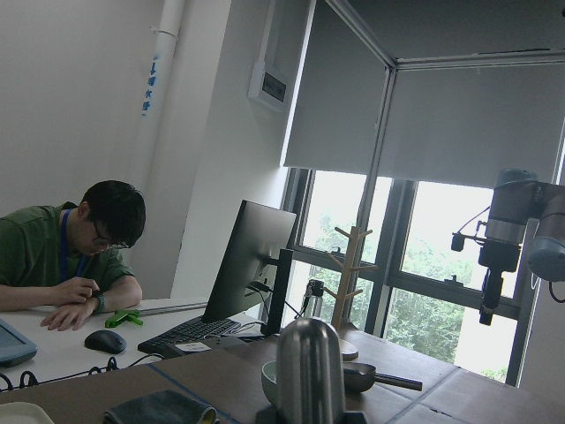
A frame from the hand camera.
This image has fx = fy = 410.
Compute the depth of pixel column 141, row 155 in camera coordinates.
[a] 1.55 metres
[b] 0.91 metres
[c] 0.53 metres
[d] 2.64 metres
[d] 2.64 metres
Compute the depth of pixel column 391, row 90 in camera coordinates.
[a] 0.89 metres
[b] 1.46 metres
[b] 1.46 metres
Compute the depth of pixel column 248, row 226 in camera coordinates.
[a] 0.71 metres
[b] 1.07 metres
[b] 1.07 metres
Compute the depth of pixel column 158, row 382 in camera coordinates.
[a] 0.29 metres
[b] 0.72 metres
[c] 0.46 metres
[b] 0.72 metres
